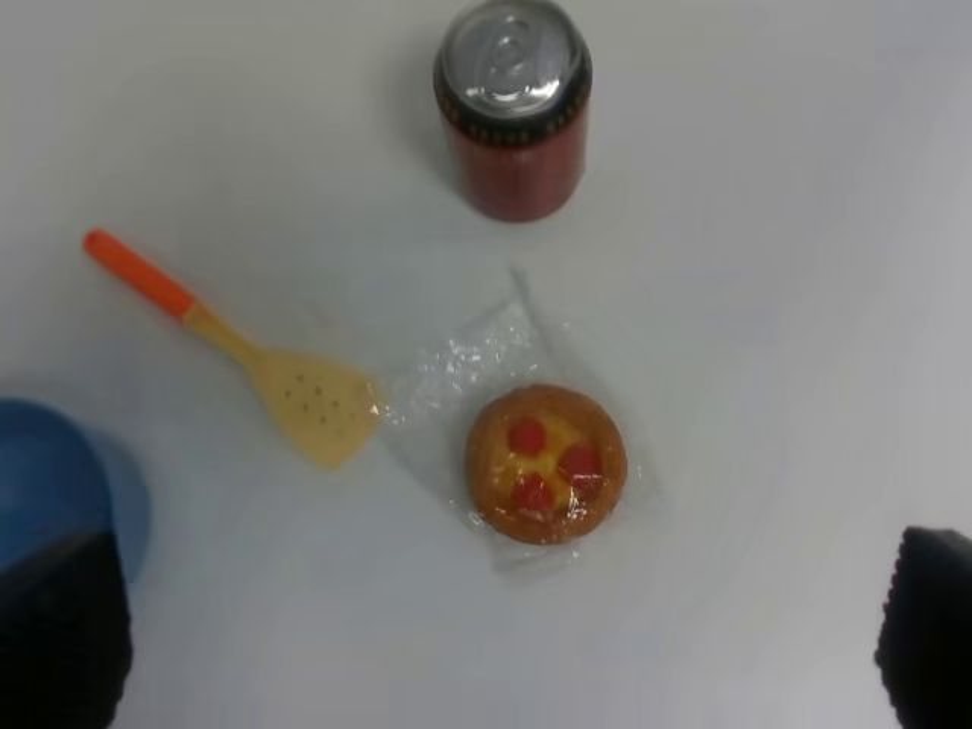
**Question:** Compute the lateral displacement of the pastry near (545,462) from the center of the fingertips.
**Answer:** right: 3.1 cm

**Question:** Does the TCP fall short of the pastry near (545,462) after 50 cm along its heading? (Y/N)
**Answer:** N

